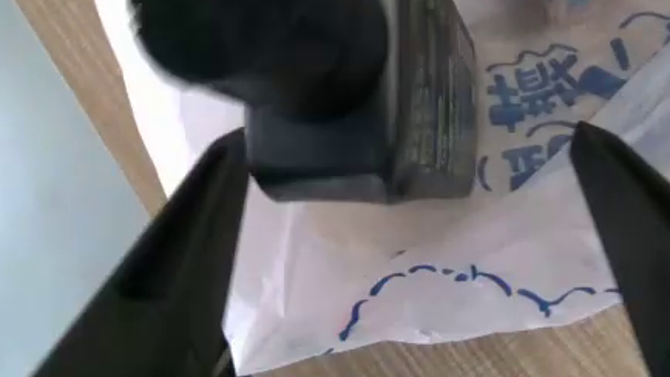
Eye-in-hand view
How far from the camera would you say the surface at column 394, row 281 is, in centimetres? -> 14.8 centimetres
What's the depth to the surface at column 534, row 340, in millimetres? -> 170 millimetres
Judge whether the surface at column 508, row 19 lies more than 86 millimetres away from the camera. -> yep
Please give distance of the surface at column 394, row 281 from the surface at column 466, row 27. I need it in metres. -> 0.098 metres
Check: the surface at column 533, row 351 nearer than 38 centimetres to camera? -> yep
